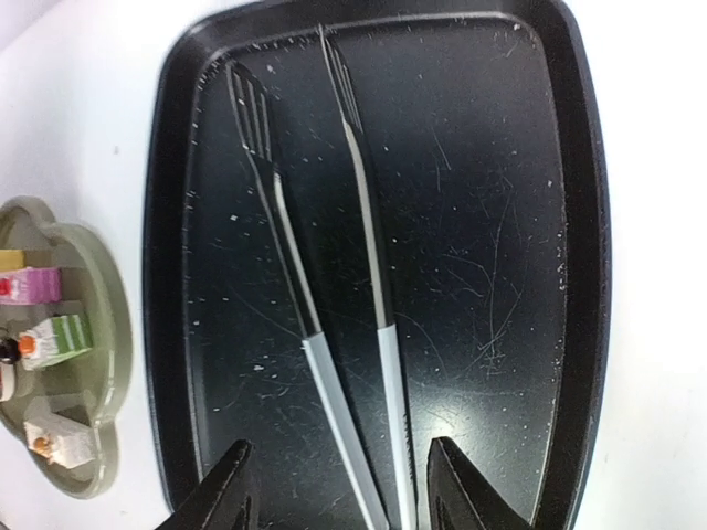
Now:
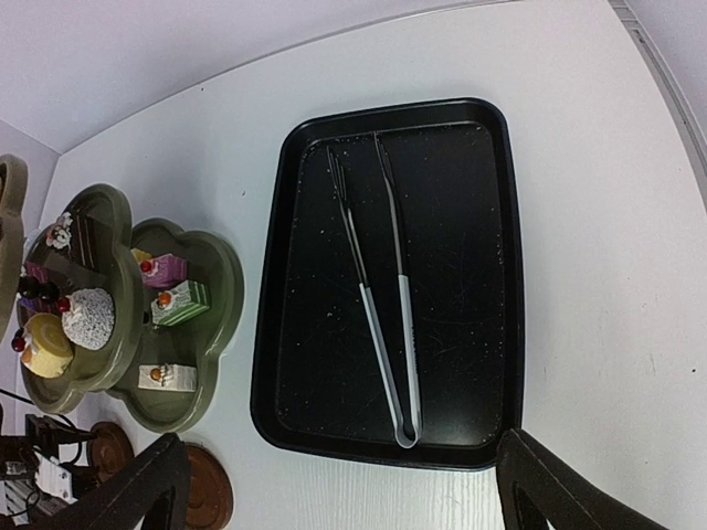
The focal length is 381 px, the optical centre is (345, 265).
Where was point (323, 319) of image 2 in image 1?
[249, 374]
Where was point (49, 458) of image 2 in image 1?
out of view
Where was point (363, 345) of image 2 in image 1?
[320, 421]
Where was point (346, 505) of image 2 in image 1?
out of view
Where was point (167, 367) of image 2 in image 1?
[52, 438]
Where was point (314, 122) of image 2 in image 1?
[214, 19]
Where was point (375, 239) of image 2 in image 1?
[328, 233]
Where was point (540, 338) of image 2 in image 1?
[608, 413]
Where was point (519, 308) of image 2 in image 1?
[595, 388]
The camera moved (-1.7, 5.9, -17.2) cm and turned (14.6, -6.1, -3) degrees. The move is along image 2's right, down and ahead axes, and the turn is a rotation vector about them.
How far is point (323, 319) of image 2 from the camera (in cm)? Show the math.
Match in image 1: (249, 374)
Lens distortion: small
With the camera's turn undone = (249, 374) rotated by (-14.6, 6.1, 3) degrees = (274, 481)
Parallax in y = 481 − 319 = 162 px
Pixels from centre = 481 − 265 = 216 px
Depth = (focal length × move down − pixels from centre × move ahead) ÷ parallax = (381 × 5.9 − 216 × (-17.2)) ÷ 162 = (2247.9 − (-3715.2)) ÷ 162 = 5963.1 ÷ 162 = 36.8 cm
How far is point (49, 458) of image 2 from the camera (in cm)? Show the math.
Match in image 1: out of view, so can't triangulate
Depth by eye ≈ 31.5 cm
